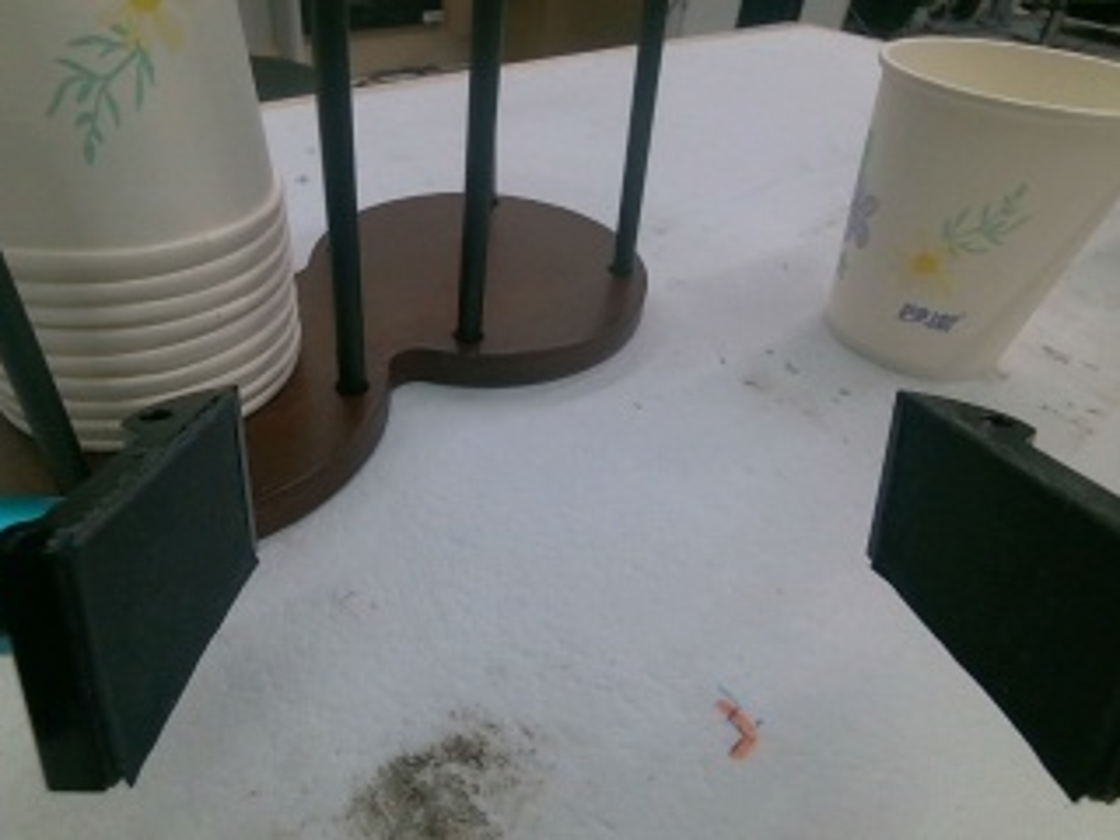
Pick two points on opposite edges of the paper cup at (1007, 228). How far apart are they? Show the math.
True size ≈ 9.4 cm
Opposite edges: (976, 373), (1046, 52)
Size in the image = √((1046 - 976)² + (373 - 52)²) = 329 px
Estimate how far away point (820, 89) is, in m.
0.472
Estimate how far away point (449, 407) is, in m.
0.202
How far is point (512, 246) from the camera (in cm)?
25.3
